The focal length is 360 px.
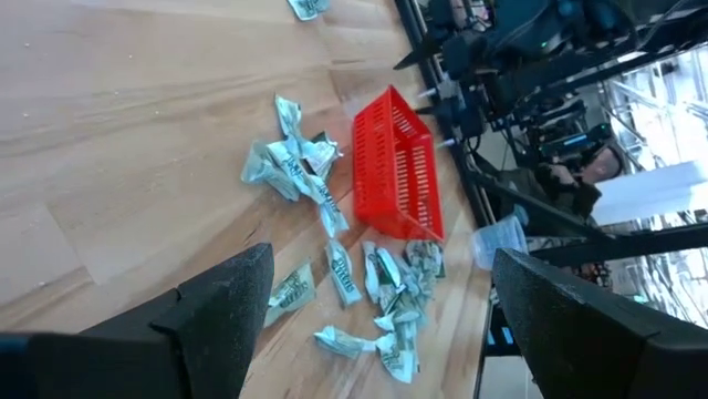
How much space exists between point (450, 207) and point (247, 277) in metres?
0.587

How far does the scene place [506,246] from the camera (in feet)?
2.188

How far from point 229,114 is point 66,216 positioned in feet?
0.408

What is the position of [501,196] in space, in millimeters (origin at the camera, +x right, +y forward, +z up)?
(309, 761, 14)

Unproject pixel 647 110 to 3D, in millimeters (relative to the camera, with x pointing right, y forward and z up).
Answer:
(2059, 2504, 656)

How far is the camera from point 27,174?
15.2 centimetres

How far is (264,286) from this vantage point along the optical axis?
99 millimetres

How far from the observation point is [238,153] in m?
0.255

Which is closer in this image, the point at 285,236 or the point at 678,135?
the point at 285,236

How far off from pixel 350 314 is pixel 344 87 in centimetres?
24.8

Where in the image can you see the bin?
(399,166)

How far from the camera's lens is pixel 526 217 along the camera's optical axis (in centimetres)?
76.2

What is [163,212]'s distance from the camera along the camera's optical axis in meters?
0.198

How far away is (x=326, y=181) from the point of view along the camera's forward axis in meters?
0.338

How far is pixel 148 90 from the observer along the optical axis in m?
0.208

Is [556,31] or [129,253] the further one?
[556,31]

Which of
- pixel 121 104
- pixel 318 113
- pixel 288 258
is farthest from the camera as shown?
pixel 318 113
